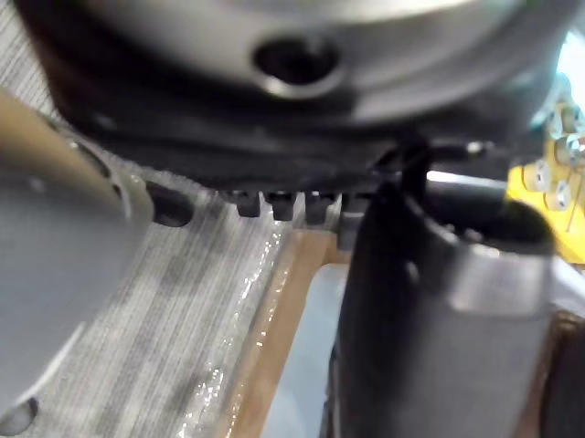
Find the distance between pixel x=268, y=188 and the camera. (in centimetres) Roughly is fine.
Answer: 8 centimetres
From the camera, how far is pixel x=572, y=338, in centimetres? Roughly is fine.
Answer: 17 centimetres
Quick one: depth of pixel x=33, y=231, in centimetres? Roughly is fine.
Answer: 9 centimetres
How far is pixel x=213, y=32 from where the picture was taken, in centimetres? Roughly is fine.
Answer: 4 centimetres
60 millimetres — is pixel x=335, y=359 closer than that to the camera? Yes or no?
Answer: No
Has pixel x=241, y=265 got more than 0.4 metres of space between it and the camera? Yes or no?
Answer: Yes
